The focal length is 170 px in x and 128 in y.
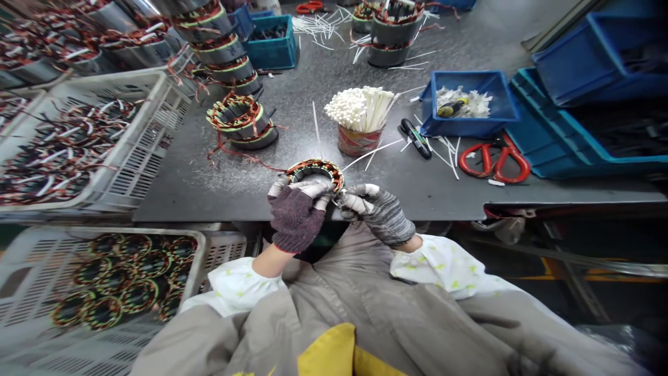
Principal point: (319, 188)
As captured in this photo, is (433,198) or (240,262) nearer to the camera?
(240,262)

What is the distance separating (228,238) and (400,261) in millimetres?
519

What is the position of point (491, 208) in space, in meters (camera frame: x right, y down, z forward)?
(0.544, 0.085, 0.523)

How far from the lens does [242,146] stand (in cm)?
41.2

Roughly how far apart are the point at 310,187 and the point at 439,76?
0.475 metres

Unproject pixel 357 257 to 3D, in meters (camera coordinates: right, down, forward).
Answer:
(0.095, 0.229, 0.413)

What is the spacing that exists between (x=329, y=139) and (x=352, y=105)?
0.157m

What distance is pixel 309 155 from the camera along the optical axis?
0.391 metres

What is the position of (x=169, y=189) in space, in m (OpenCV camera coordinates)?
(-0.356, 0.004, 0.392)

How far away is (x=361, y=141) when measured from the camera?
31.6 cm

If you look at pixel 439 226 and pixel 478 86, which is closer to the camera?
pixel 478 86

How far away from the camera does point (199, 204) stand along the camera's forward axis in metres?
0.367

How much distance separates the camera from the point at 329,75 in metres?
0.511

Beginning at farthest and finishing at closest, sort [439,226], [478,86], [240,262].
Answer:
[439,226], [478,86], [240,262]

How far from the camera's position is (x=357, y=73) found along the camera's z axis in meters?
0.501

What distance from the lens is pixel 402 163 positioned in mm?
359

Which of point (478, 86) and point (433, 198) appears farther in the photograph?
point (478, 86)

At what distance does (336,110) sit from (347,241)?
0.436m

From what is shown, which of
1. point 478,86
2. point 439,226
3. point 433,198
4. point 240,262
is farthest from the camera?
point 439,226

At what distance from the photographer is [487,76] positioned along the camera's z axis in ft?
1.252

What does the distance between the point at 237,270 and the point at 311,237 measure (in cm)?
13.6

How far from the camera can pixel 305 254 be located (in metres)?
0.530

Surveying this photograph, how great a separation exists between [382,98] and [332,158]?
0.554ft
